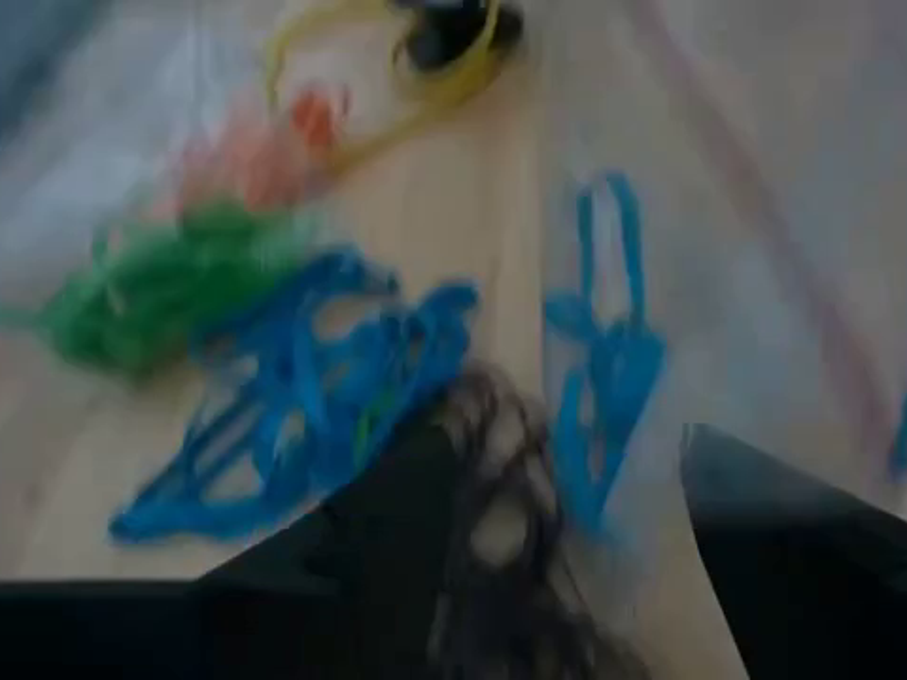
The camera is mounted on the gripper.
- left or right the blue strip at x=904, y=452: Right
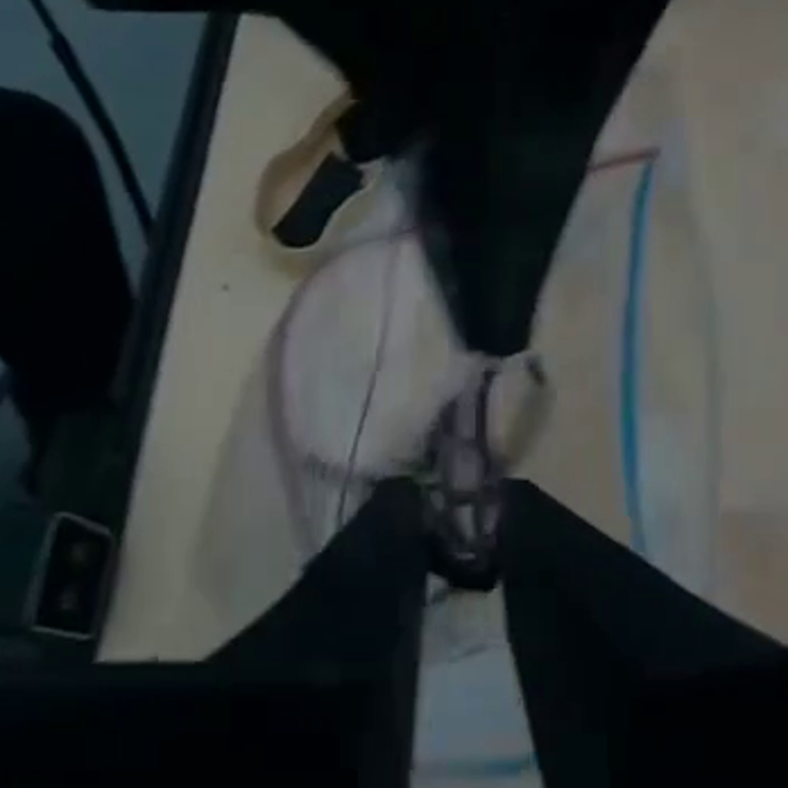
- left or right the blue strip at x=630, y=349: Right
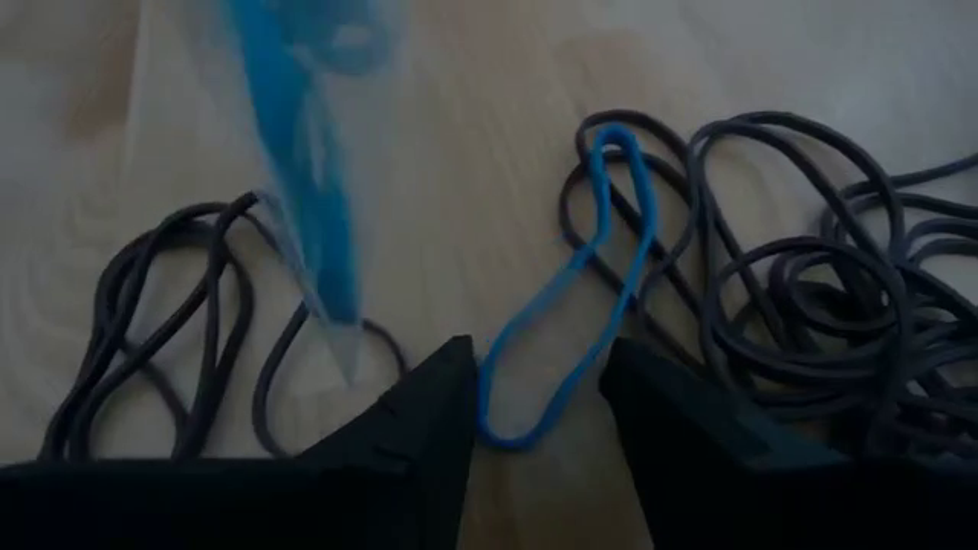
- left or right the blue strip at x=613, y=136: Right
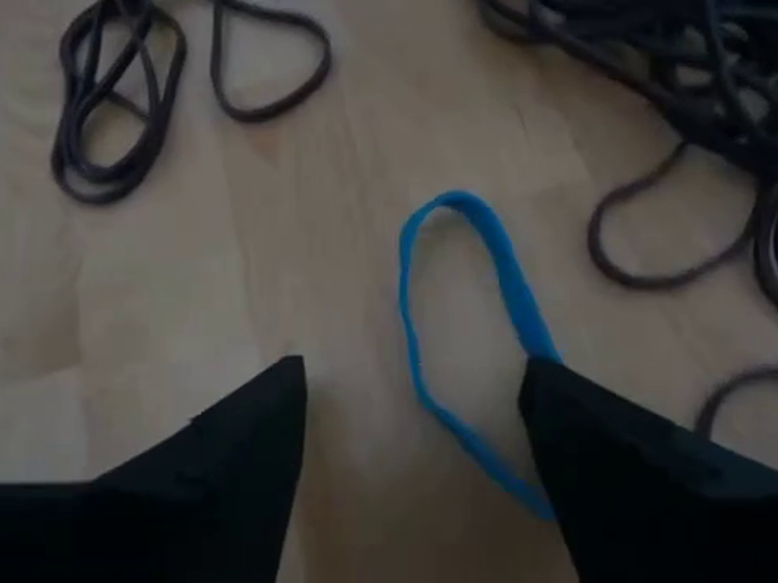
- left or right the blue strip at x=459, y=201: Right
